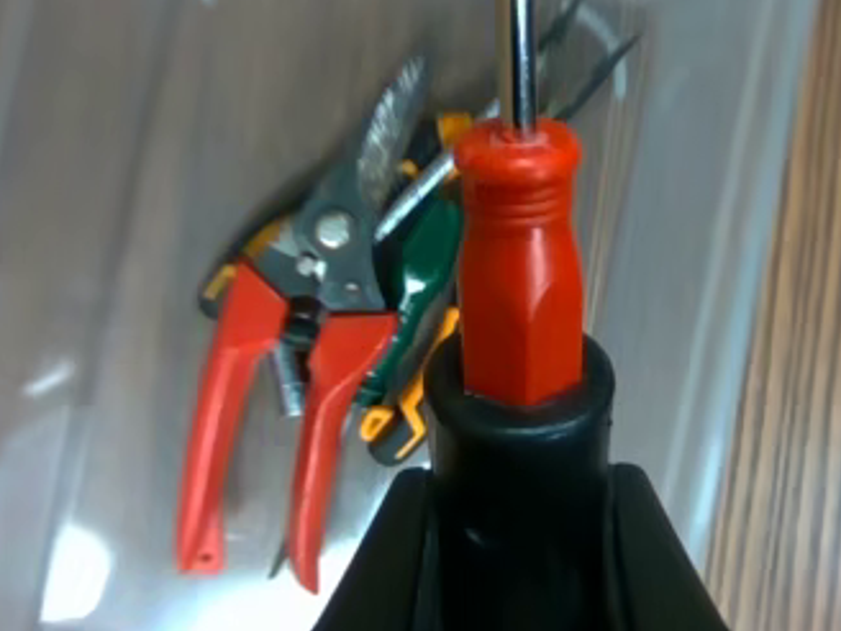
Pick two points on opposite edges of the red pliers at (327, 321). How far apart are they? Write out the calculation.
Physical size ≈ 4.9 cm
Opposite edges: (228, 291), (388, 340)
Size in pixels = √((388 - 228)² + (340 - 291)²) = 167 px
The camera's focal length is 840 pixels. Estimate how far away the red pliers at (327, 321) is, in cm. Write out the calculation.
Depth = focal length · physical size / size in pixels = 840 · 4.9 / 167 = 24.6 cm
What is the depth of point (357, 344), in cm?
24.9
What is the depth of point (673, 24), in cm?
29.1
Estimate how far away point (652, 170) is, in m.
0.291
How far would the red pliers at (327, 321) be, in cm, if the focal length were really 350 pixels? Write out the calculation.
Depth = focal length · physical size / size in pixels = 350 · 4.9 / 167 = 10.3 cm
